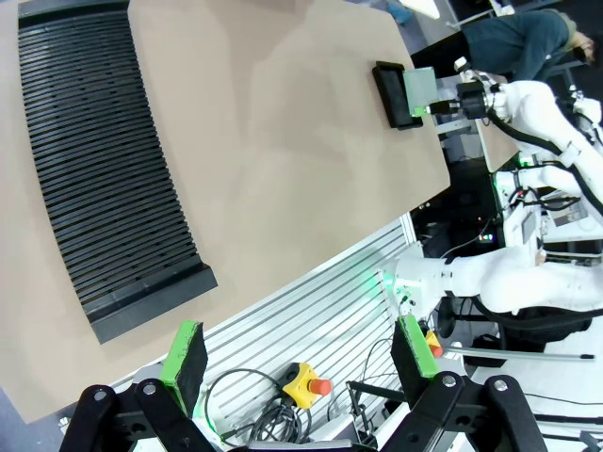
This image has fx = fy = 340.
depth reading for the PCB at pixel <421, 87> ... 0.780 meters
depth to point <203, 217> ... 0.500 meters
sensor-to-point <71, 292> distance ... 0.360 meters
